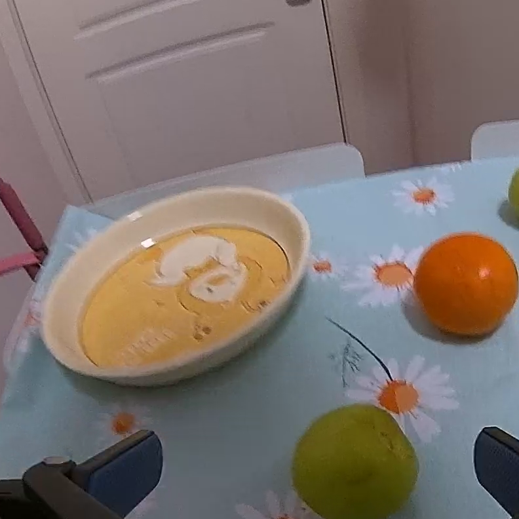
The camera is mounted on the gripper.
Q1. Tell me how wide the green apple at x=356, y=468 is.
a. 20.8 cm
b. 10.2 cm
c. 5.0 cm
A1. c

